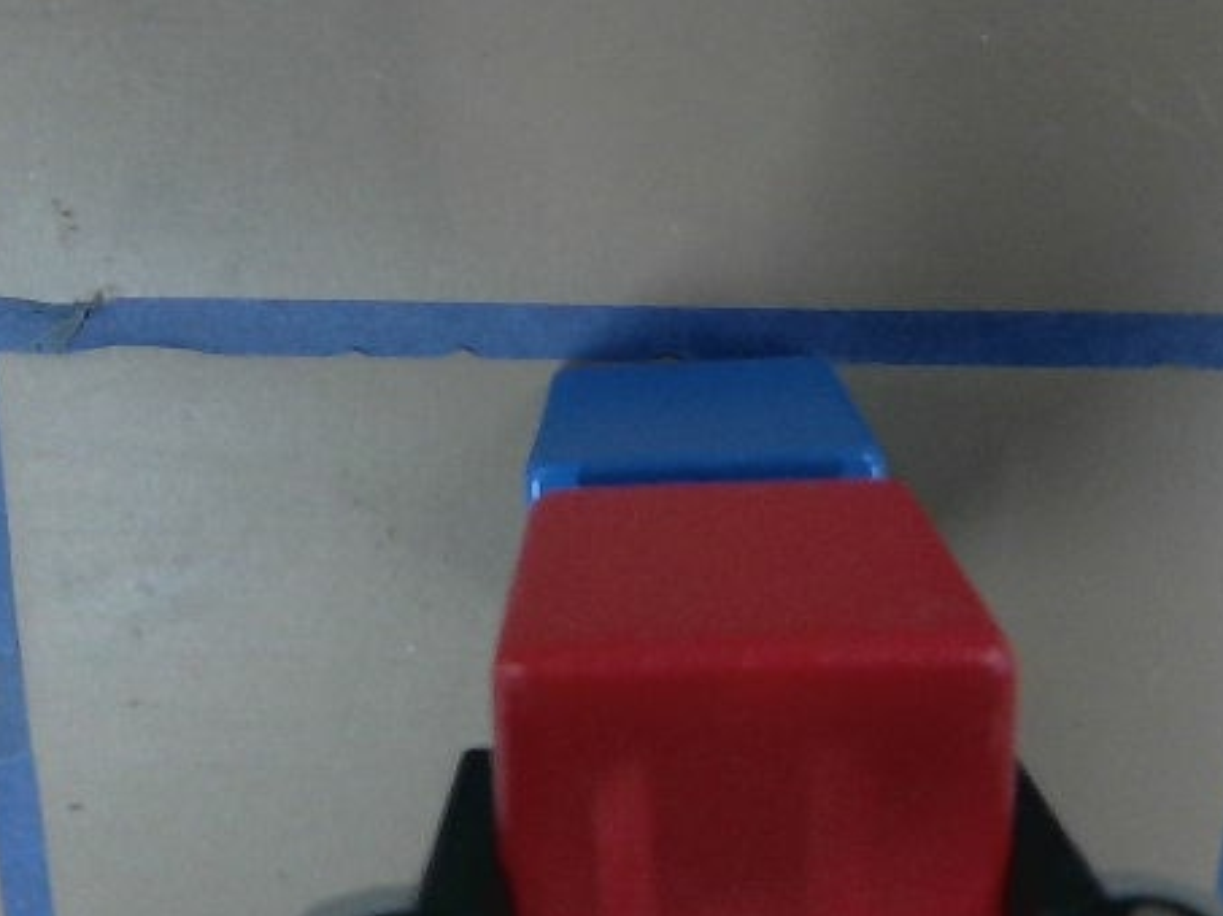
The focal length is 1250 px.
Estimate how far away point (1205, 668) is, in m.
0.233
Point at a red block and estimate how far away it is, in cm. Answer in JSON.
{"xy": [757, 676], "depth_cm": 11.7}
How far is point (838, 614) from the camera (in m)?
0.122
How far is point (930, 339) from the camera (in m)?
0.216
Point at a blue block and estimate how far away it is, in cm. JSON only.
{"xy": [727, 420], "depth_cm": 18.6}
